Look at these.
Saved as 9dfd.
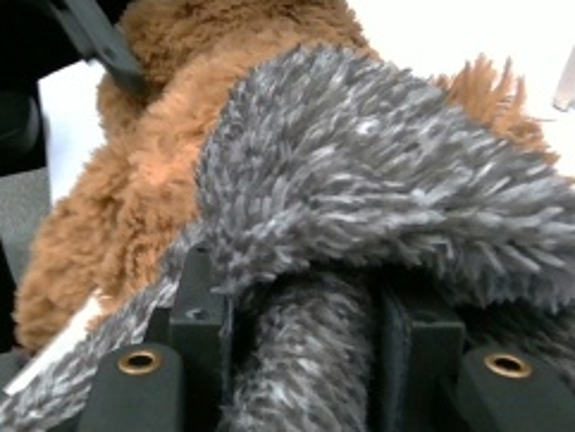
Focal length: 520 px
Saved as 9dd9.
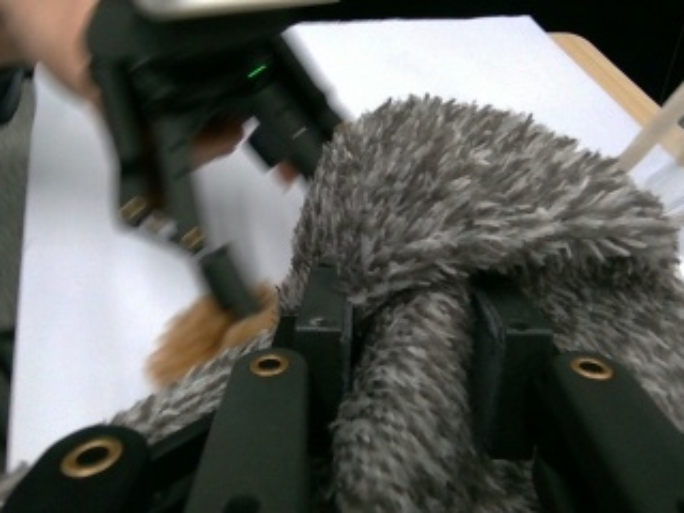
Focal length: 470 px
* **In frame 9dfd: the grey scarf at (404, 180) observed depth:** 82 millimeters
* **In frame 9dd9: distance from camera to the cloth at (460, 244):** 80 millimeters
